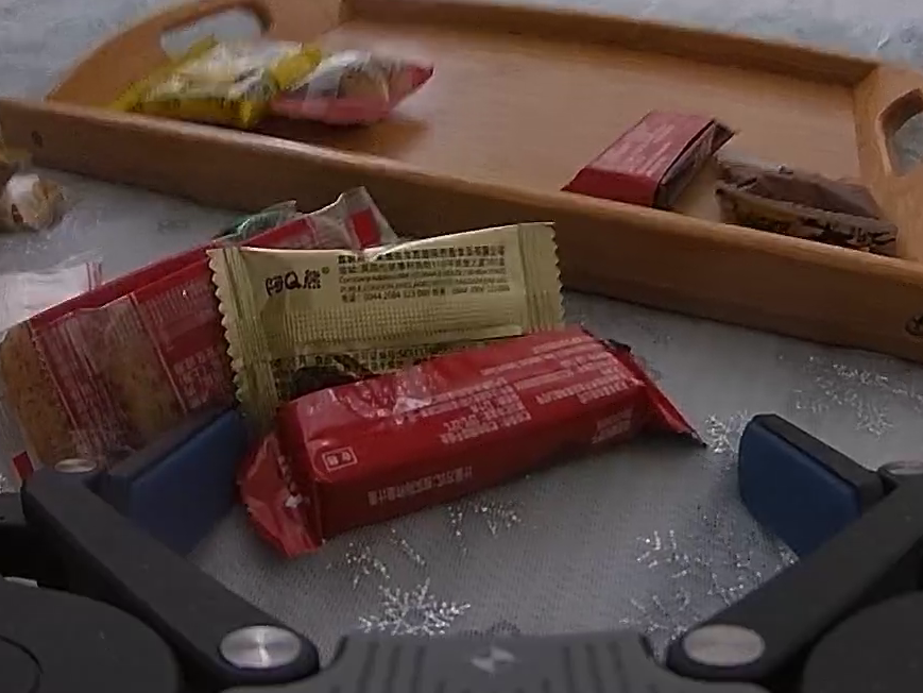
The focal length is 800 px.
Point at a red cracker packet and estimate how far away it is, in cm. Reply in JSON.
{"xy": [419, 436], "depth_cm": 13.9}
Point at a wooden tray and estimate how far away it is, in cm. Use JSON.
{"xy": [531, 90], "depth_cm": 35.4}
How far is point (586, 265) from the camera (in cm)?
21.0
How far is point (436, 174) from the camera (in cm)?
21.9
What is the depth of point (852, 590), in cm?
6.3
